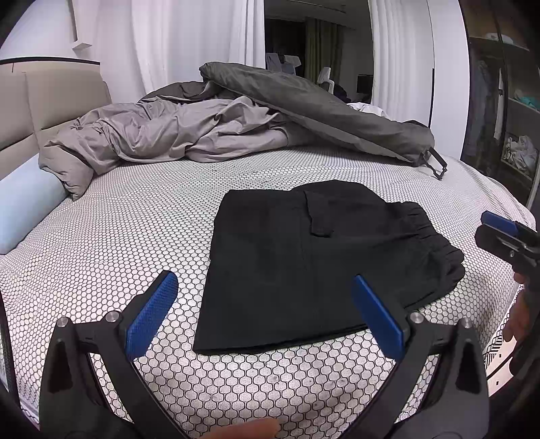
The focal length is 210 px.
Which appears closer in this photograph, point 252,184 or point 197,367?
point 197,367

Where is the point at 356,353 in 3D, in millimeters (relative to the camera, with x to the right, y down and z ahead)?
(99, 147, 173)

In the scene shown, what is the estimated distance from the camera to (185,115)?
27.15 inches

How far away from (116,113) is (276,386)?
1.12 metres

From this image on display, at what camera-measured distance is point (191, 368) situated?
162 millimetres

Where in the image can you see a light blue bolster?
[24,202]

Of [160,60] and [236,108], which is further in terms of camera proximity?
[160,60]

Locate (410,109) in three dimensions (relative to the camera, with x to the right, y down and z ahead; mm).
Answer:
(1824, -1333, 1881)

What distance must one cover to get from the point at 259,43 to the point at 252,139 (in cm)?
150.1

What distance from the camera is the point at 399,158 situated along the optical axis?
2.141 ft

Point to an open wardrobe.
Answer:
(506, 101)

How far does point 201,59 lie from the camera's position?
1460 mm

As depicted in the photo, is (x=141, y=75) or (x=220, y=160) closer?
(x=220, y=160)

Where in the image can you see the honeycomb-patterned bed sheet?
[134, 230]

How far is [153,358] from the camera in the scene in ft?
0.54

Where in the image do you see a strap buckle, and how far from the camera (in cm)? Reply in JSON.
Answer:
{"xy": [437, 165], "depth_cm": 64.2}

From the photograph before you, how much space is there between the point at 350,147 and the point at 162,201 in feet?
2.19

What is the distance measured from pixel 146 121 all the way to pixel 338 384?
1.00 metres

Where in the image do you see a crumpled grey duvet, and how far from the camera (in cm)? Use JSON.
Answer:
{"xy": [176, 138], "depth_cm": 68.6}

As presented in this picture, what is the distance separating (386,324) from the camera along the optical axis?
6.8cm

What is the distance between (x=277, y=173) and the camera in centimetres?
56.8

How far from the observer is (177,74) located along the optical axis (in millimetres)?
1506

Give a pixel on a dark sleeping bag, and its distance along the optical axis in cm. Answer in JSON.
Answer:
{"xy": [321, 108], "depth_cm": 63.5}
